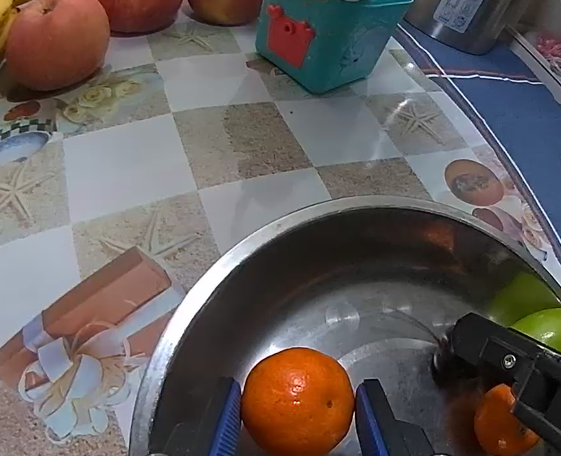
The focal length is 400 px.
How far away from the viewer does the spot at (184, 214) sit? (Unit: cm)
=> 19.5 centimetres.
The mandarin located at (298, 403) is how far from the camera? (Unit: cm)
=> 10.4 centimetres.
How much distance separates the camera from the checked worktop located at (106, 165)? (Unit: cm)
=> 20.2 centimetres.
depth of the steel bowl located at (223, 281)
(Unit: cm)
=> 14.6 centimetres.
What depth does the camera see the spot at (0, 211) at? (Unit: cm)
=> 17.5 centimetres.
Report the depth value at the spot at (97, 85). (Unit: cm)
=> 23.7 centimetres.
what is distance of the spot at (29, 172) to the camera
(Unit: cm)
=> 19.1 centimetres.
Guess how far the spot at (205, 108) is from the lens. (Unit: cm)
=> 23.8 centimetres.
